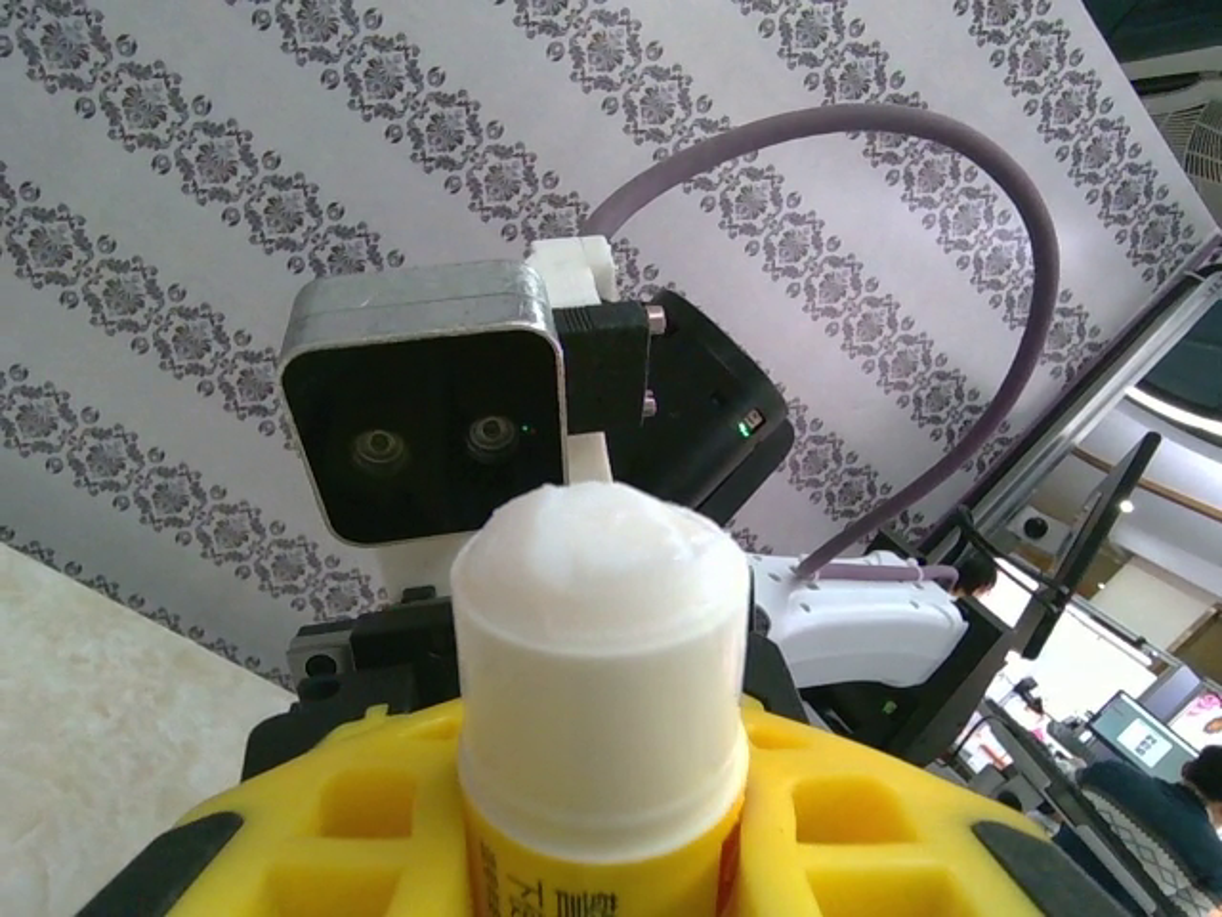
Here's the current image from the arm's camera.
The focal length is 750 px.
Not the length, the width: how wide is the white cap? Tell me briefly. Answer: Approximately 0.023 m.
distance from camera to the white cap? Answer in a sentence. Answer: It's about 0.055 m away.
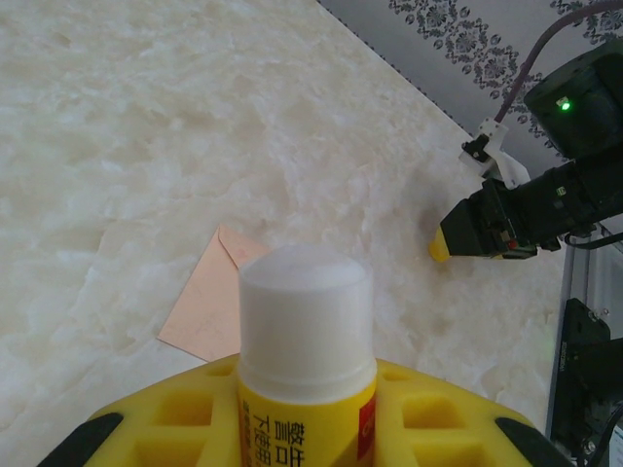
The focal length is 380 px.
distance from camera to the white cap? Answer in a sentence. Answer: It's about 0.058 m away.
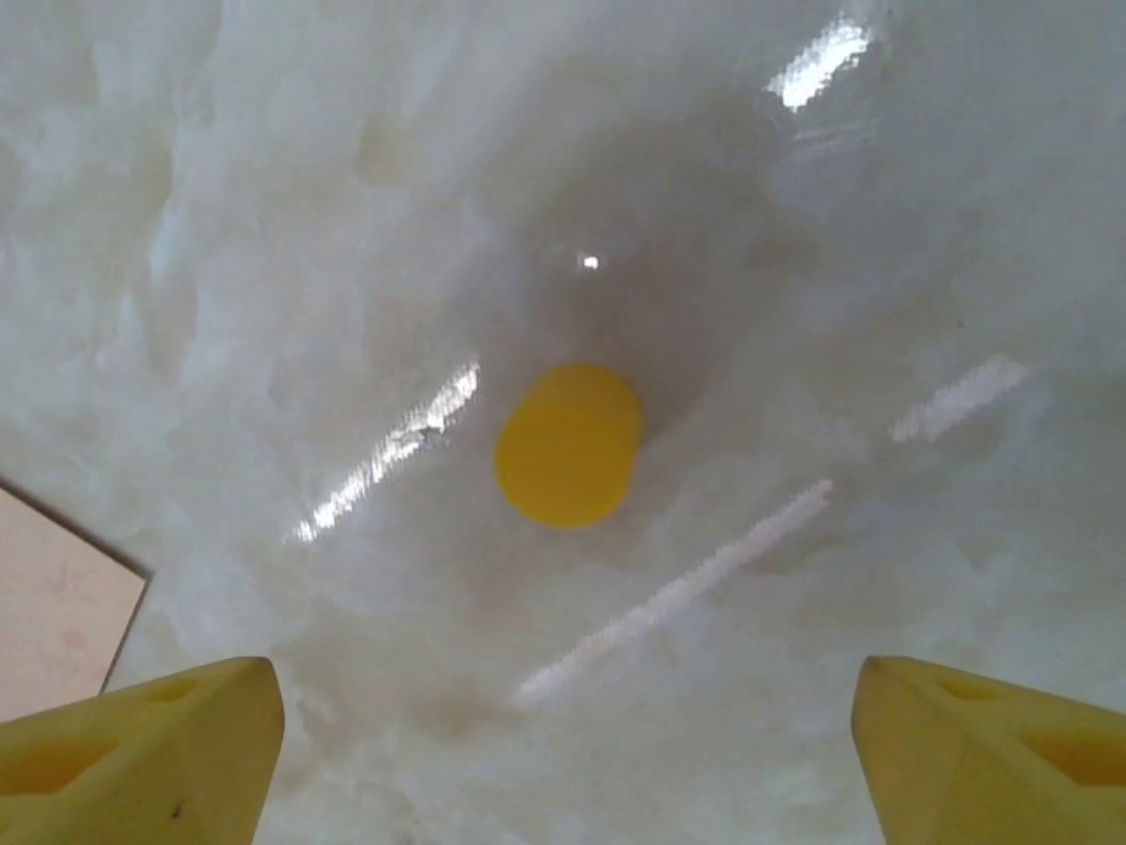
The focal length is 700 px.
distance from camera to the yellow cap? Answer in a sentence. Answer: It's about 0.121 m away.
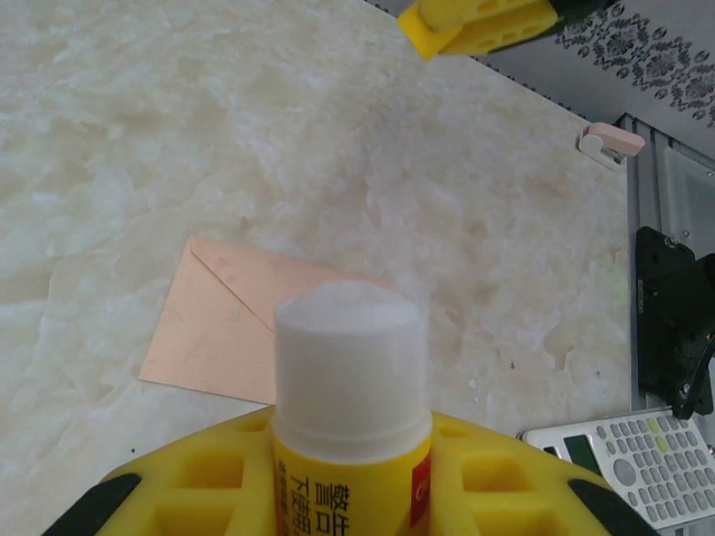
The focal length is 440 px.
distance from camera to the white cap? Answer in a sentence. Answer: It's about 0.059 m away.
